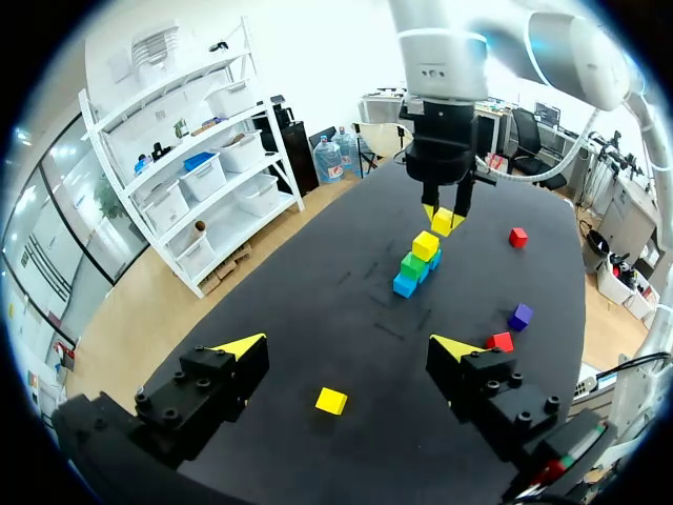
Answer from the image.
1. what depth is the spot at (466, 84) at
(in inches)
5 in, roughly.
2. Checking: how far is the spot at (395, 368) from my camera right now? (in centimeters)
Depth: 28 cm.
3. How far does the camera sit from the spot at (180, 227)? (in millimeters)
About 1089 mm from the camera.
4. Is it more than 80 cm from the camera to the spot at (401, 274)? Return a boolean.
False
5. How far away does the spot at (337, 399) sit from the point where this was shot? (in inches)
That's 10 in.
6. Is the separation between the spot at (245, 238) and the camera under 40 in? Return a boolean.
False
